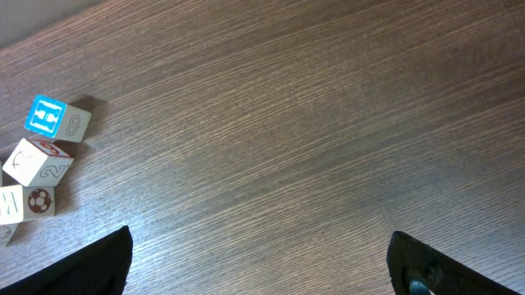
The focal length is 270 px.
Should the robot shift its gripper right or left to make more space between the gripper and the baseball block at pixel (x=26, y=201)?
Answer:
right
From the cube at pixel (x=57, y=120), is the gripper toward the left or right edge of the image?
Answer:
right
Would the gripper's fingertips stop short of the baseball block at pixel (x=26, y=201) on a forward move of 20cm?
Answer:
no
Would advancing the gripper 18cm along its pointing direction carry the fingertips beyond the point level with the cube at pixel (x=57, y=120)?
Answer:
yes
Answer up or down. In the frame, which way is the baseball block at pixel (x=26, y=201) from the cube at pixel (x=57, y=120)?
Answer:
down
